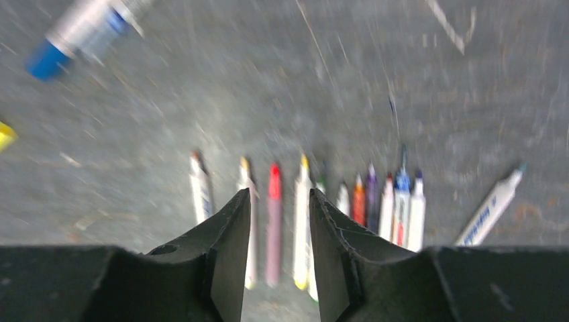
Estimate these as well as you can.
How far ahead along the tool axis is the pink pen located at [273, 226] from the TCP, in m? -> Around 0.028 metres
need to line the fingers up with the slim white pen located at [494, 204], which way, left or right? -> Right
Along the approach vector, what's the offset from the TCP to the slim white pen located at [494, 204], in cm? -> Around 3.1 centimetres
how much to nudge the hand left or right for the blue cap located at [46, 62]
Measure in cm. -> Left 18.0 centimetres
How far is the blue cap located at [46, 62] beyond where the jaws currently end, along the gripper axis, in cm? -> Around 11.7 centimetres
